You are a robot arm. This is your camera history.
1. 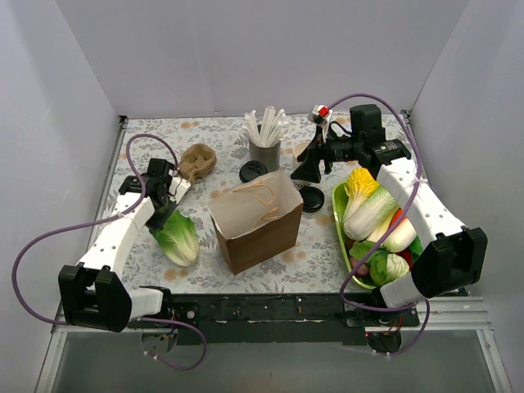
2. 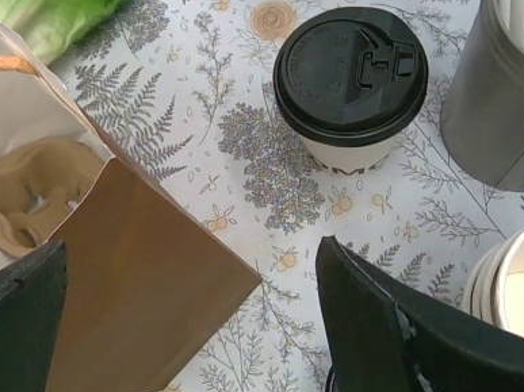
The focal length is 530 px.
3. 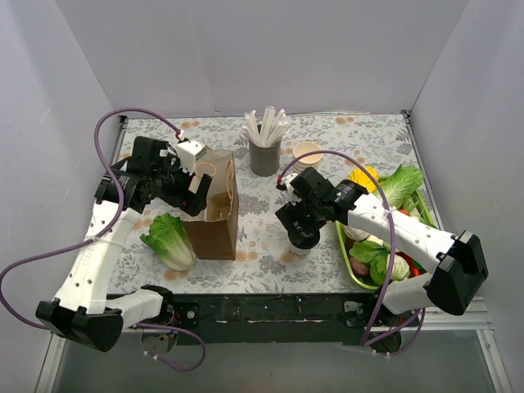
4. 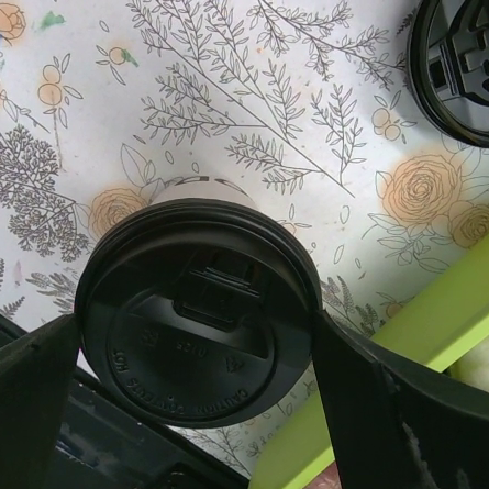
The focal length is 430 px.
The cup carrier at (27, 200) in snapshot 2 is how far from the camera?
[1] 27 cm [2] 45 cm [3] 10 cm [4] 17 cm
2
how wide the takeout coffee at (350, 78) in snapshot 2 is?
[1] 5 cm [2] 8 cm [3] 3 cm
2
